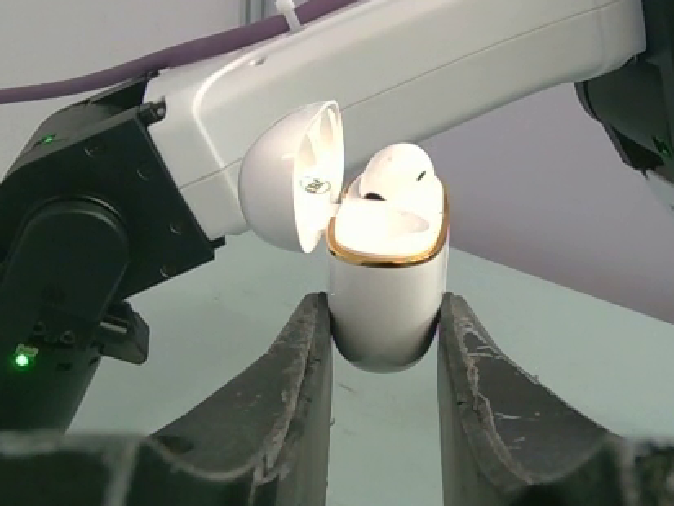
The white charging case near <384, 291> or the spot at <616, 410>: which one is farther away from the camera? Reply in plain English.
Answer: The spot at <616, 410> is the farther one.
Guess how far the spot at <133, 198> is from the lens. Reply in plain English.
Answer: That's 23.9 cm.
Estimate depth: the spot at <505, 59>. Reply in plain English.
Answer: It's about 23.9 cm away.
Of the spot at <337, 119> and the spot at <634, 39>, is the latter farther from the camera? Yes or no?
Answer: Yes.
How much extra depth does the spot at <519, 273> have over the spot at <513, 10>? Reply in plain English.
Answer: The gap is 56.1 cm.
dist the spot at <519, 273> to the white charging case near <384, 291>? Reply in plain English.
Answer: The distance is about 69.9 cm.
